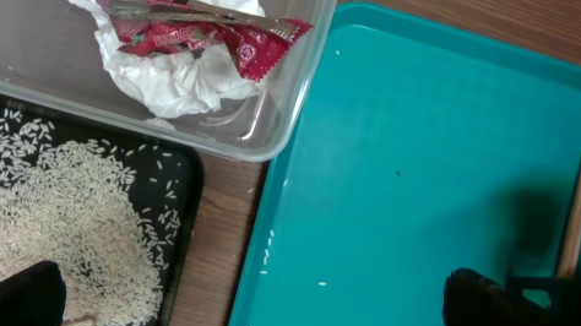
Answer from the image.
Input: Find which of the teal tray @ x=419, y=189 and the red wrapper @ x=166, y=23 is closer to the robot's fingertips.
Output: the red wrapper
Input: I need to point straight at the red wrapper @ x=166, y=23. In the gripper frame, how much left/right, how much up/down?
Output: left: 57 mm, then up: 29 mm
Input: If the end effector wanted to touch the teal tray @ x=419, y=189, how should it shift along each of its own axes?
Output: right: 137 mm, then down: 109 mm, then forward: 211 mm
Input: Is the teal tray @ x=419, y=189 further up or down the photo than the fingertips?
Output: up
